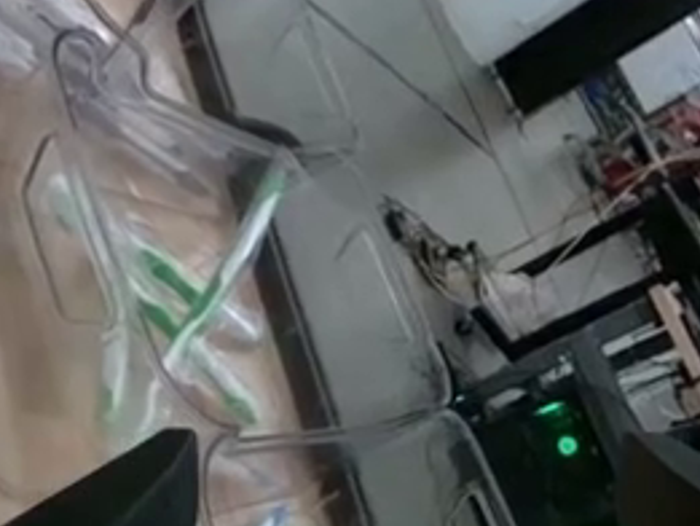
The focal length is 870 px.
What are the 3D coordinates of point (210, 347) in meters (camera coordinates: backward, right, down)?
(-0.501, -0.081, 0.049)

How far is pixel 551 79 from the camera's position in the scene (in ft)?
17.49

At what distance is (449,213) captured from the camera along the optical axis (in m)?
4.14

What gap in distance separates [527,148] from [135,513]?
556.6cm

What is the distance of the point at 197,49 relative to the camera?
26.61 inches

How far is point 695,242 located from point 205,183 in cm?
313.1

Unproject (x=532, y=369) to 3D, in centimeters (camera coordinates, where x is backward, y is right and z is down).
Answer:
(-327.6, 68.1, 40.1)

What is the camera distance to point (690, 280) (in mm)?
3424

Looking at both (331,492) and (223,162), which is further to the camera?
(223,162)

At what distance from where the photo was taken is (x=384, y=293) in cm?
52.9

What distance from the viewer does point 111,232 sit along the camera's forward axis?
34.4 centimetres

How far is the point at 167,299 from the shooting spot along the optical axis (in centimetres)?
46.2

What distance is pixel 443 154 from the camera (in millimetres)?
4534

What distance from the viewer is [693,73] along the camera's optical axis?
488.8 cm

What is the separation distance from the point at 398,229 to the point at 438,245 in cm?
32.2

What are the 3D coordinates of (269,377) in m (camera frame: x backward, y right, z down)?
(-0.542, -0.051, 0.072)

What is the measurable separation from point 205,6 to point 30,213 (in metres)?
0.32

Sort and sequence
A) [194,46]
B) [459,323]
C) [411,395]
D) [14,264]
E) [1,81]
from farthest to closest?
[459,323]
[194,46]
[411,395]
[1,81]
[14,264]

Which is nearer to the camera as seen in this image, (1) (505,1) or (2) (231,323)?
(2) (231,323)

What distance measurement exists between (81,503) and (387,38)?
15.574 feet

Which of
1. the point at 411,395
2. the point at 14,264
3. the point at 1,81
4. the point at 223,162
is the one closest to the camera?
the point at 14,264

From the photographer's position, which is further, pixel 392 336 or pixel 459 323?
pixel 459 323

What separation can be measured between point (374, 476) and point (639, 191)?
336.4 centimetres
